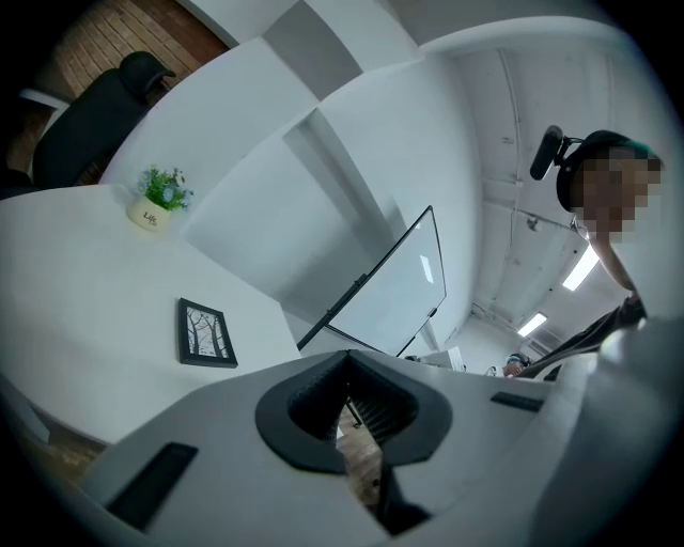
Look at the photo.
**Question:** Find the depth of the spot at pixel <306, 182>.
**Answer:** Measured from the camera, the spot at pixel <306, 182> is 0.738 m away.

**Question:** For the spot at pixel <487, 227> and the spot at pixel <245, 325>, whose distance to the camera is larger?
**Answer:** Between the spot at pixel <487, 227> and the spot at pixel <245, 325>, the object deeper in the scene is the spot at pixel <487, 227>.

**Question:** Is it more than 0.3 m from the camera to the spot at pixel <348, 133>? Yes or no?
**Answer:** Yes

